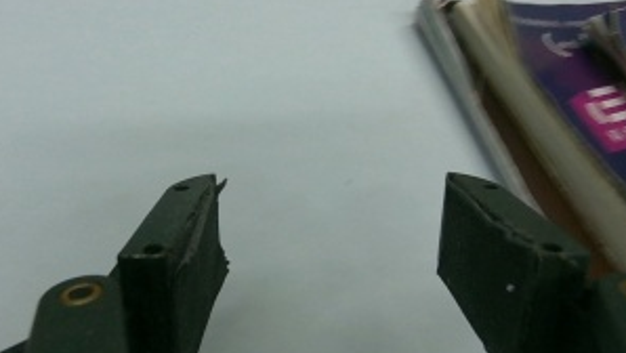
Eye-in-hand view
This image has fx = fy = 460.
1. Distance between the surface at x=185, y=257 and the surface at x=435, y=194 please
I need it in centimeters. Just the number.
10.2
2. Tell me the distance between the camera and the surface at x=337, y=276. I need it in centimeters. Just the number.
13.1
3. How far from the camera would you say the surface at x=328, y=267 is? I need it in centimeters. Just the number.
13.2
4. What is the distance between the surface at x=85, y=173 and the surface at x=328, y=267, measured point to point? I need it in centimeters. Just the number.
7.8
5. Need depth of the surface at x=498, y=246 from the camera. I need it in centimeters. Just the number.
7.8
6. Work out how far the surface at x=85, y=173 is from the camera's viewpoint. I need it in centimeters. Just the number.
13.5
